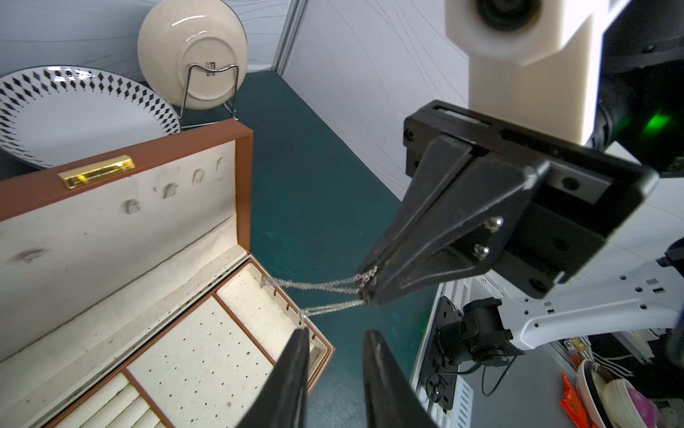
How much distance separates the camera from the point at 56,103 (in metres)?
0.35

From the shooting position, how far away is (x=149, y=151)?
0.539 ft

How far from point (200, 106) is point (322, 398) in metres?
0.48

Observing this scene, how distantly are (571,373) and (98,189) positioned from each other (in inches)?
40.19

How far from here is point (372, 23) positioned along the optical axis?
0.58m

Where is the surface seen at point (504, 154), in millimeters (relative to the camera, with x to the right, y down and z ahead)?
(69, -20, 99)

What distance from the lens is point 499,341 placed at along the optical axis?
14.52 inches

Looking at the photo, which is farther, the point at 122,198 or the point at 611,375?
the point at 611,375

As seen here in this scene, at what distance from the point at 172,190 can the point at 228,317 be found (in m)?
0.15

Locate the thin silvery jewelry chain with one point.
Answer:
(317,285)

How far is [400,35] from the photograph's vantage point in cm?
55.8

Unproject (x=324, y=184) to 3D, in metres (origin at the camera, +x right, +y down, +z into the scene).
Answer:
(-0.031, -0.050, 0.567)

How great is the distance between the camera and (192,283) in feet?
0.90

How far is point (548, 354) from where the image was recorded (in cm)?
64.3

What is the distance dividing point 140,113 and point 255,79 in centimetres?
31.9

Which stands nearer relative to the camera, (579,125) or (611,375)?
(579,125)

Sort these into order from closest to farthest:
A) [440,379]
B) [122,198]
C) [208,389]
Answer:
[122,198] < [208,389] < [440,379]

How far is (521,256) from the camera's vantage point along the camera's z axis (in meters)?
0.11
